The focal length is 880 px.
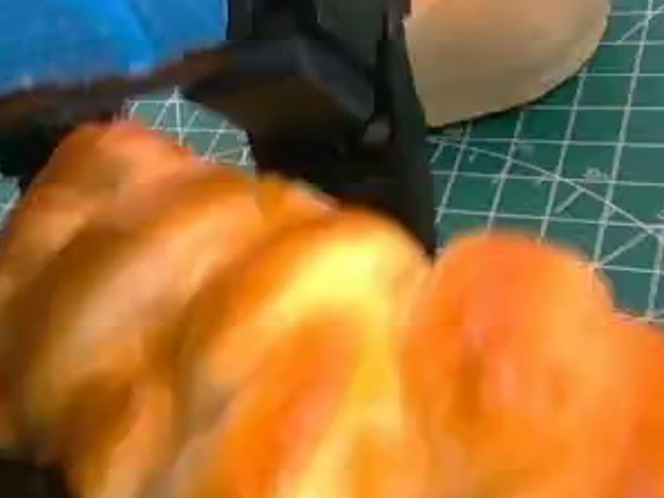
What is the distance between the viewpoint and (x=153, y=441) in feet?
0.307

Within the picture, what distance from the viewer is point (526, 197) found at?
0.170 m

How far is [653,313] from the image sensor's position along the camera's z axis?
14.7 centimetres

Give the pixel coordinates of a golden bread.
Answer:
[381, 476]

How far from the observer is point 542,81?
0.585 feet

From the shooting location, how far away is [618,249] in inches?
6.19

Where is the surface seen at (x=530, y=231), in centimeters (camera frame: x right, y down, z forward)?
(3.5, -0.3, 16.4)

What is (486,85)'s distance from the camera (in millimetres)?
174

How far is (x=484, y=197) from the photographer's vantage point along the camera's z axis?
0.172 metres

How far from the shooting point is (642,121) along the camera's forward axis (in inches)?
6.87
